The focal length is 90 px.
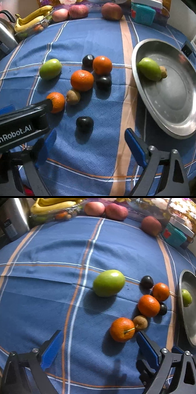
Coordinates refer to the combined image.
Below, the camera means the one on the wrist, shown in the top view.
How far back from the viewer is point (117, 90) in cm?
16.4

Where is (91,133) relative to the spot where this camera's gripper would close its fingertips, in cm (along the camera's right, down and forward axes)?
(-0.1, 1.5, 1.8)

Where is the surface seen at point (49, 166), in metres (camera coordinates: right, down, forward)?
(-0.091, 0.132, 0.123)

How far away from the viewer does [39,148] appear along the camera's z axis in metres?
0.06

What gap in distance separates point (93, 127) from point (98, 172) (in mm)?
82

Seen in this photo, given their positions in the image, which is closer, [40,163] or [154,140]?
[40,163]

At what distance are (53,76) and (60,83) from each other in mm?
21

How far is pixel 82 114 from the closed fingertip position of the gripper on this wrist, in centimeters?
3.7

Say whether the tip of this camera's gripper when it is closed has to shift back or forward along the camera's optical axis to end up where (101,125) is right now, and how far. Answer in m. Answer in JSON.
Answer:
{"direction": "forward", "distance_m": 0.022}

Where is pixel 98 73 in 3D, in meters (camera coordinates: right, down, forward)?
(0.001, -0.043, 0.163)

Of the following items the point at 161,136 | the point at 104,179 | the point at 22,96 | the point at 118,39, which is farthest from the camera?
the point at 118,39

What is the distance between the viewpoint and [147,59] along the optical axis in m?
0.15

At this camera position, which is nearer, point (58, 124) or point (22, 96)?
point (58, 124)

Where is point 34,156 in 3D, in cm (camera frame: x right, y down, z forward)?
(-5.4, 5.0, 5.3)

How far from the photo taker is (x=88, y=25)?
0.23m

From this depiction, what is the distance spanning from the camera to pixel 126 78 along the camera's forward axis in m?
0.17

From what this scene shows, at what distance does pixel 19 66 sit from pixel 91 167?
0.34 meters

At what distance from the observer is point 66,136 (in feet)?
0.47

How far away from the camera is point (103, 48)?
192mm

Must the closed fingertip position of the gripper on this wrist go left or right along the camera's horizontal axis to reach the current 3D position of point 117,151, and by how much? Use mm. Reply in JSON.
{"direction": "right", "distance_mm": 45}

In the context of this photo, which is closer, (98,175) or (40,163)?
(40,163)

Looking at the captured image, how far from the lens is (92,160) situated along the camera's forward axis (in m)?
0.13

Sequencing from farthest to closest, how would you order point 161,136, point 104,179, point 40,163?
point 161,136 → point 104,179 → point 40,163

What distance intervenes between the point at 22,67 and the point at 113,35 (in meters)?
0.28

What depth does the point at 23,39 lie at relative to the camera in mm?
264

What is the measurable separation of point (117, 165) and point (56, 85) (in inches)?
7.55

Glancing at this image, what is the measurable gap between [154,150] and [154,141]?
9.0 centimetres
